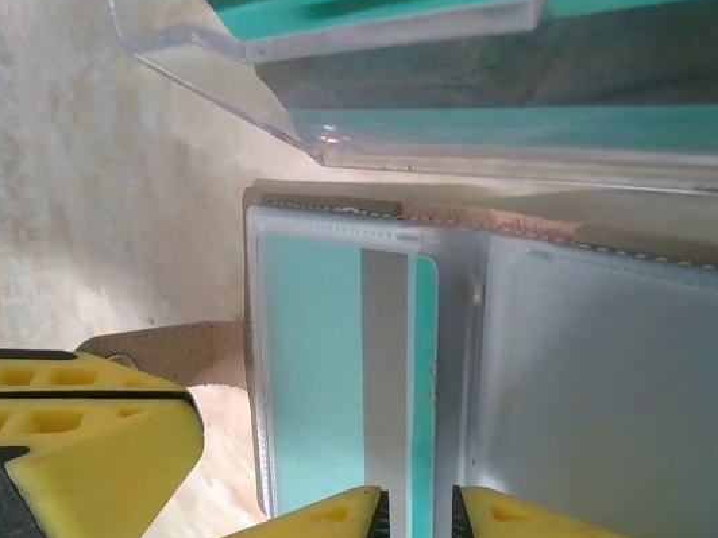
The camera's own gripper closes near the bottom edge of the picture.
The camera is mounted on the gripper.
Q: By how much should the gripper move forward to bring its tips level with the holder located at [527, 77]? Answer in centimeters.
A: 1.4
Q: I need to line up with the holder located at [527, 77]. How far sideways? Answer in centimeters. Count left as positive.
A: -1.5
